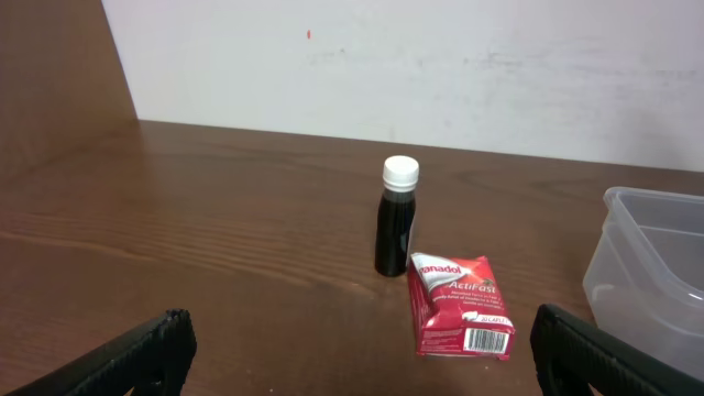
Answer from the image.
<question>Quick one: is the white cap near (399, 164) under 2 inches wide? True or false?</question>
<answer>true</answer>
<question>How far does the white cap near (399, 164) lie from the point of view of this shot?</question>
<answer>Looks like 30.2 centimetres.</answer>
